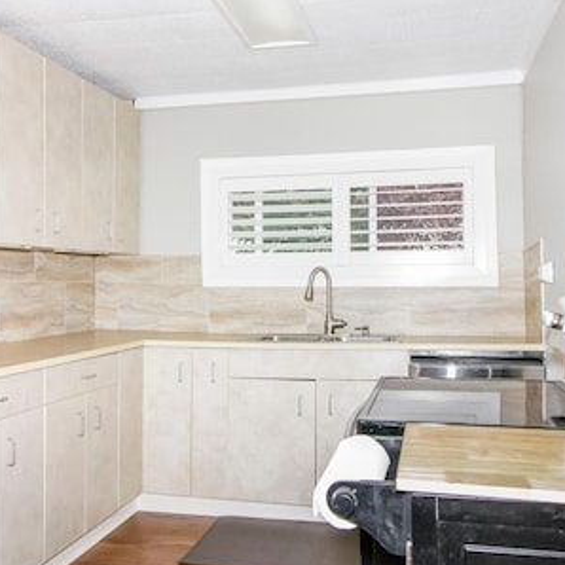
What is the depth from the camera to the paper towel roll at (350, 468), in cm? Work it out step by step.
Edge pixels: (375, 438), (327, 524)
True size parallel to the image plane: about 17.9 cm
Size in pixels = sqrt((375 - 327)^2 + (524 - 438)^2) = 98 px
Focal length: about 860 px
Distance from the camera = focal length * true size / size in pixels = 860 * 17.9 / 98 = 157.1 cm
